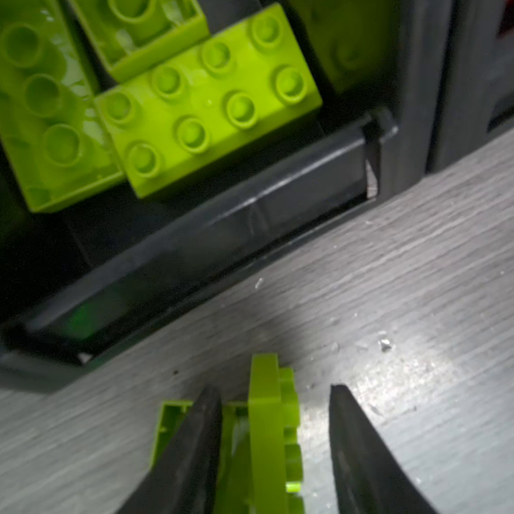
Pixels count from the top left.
### If you average the pixel positions of the lime green lego at x=31, y=70 and the green brick at x=144, y=21, is the result to the right or left of the green brick at x=144, y=21?
Left.

### Do you agree or disagree: the gripper isn't to the left of the lime green lego at x=31, y=70 in the wrist camera image.
Agree.

### In which direction, right or left, would the green brick at x=144, y=21 travel across the frame if it were taken away from the middle?
Left.

